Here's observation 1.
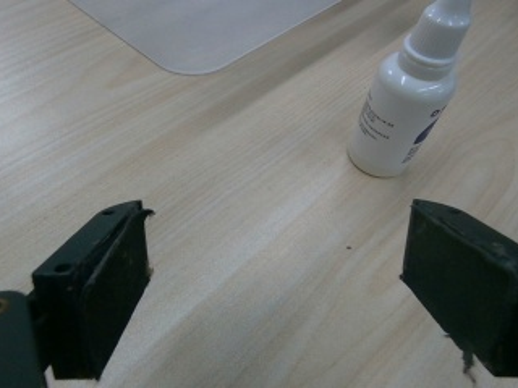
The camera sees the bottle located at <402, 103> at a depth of 14.4 cm.
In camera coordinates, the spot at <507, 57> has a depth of 24.9 cm.
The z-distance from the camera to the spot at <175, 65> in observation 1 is 22.2 cm.
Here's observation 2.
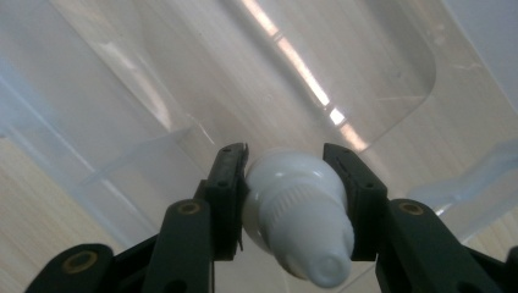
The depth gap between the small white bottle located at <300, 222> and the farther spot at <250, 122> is 12.4 cm.
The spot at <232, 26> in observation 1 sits 25.2 cm from the camera.
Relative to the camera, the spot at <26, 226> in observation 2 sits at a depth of 19.7 cm.
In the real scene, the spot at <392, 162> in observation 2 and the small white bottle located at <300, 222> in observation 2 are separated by 16.1 cm, point to point.
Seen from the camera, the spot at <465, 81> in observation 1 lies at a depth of 23.0 cm.
